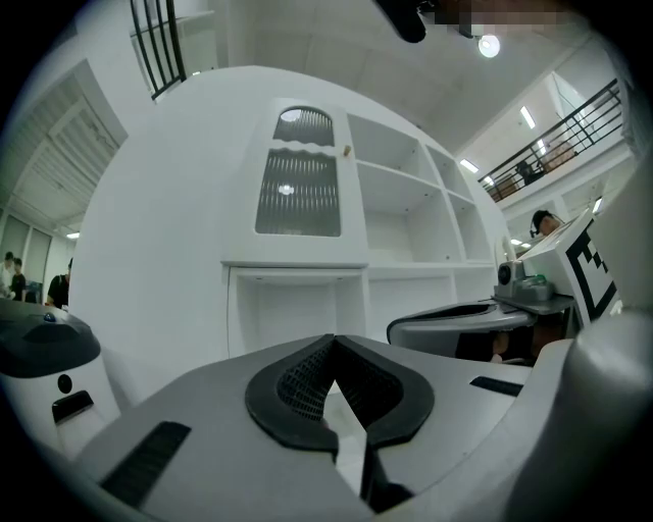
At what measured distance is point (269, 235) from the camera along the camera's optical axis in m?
0.281

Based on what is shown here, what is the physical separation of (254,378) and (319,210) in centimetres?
31.9

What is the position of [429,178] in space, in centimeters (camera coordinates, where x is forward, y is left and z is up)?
(55.3, -42.4, 34.9)

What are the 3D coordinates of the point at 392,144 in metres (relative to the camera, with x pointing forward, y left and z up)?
(0.614, -0.300, 0.561)

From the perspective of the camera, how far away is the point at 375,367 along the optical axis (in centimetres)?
6.4

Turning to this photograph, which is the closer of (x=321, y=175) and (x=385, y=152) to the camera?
(x=321, y=175)

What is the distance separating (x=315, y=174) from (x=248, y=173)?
0.522 feet

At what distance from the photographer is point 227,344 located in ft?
0.745

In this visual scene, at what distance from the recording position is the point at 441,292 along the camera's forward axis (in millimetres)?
670

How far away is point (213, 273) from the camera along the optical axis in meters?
0.442

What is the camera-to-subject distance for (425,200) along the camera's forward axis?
1.893ft

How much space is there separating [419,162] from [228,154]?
35.29 inches

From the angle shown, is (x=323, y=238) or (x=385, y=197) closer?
(x=323, y=238)

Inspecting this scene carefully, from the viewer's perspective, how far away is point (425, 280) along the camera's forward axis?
657 millimetres

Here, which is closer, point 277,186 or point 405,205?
point 277,186

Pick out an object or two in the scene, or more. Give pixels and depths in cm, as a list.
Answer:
- door [298,174]: 33.9 cm
- small knob [347,151]: 37.3 cm

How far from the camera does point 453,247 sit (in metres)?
0.467

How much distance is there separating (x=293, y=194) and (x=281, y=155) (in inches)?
5.14
